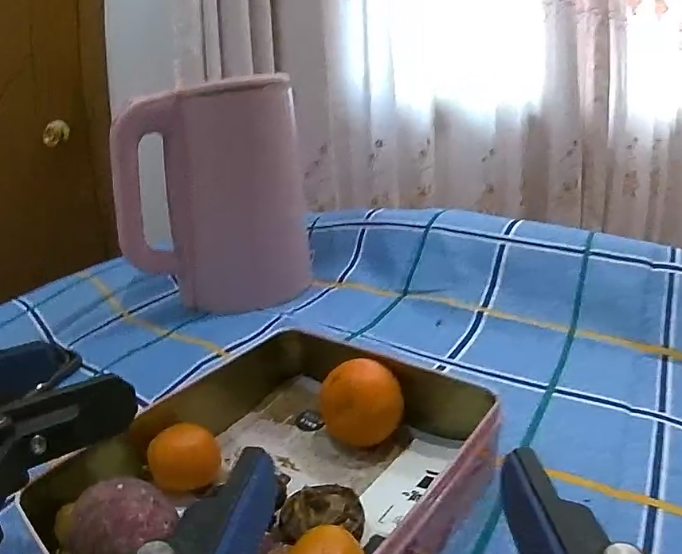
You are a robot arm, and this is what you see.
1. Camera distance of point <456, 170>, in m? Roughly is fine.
1.26
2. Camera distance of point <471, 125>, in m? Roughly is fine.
1.22
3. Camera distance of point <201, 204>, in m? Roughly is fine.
0.42
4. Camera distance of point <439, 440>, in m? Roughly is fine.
0.26
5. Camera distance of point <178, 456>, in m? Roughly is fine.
0.22
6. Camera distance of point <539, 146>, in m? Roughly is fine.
1.31
